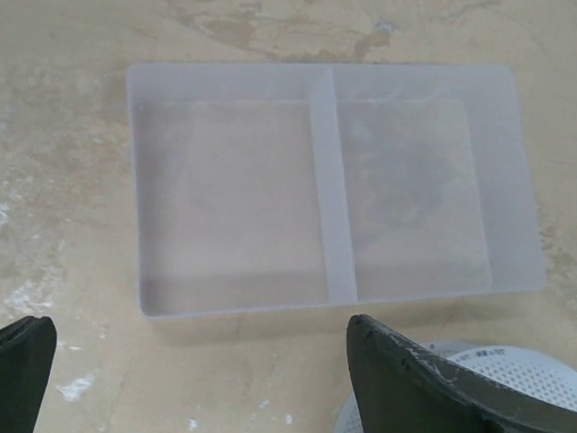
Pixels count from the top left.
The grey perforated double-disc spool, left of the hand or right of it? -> right
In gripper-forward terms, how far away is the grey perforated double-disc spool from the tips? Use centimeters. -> 8 centimeters
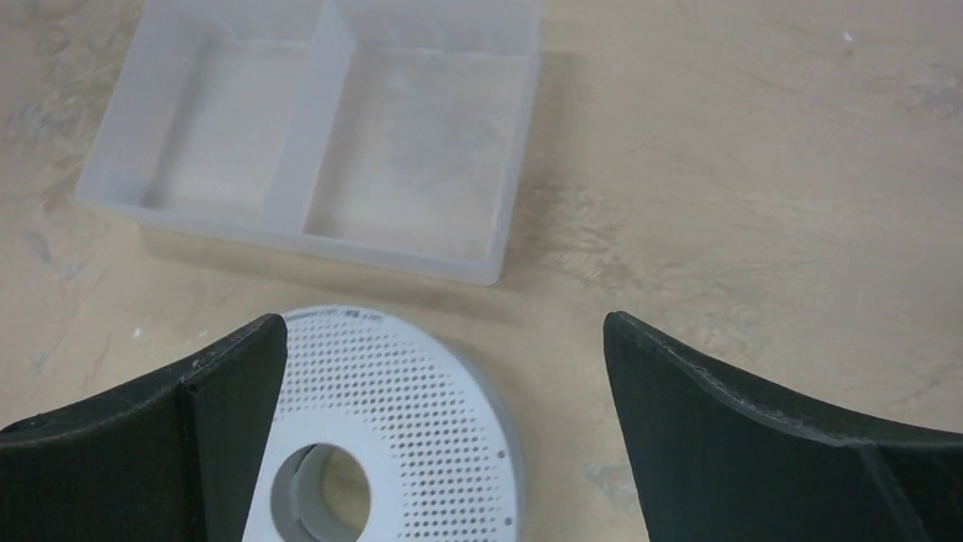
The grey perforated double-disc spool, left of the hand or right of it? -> left
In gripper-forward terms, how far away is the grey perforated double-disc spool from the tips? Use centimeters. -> 4 centimeters
